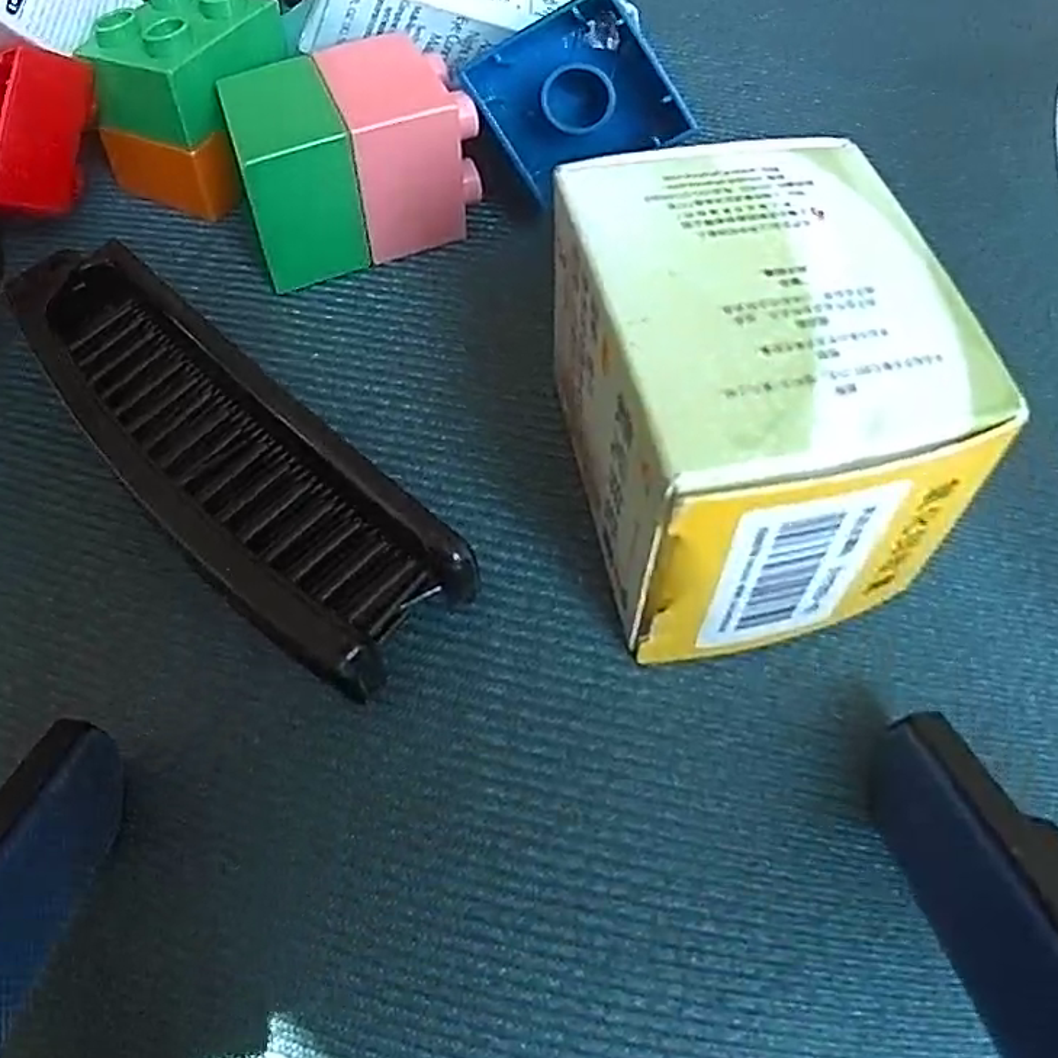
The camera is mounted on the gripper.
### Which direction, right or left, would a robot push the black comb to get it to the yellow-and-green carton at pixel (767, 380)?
right

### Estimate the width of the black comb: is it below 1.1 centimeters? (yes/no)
no

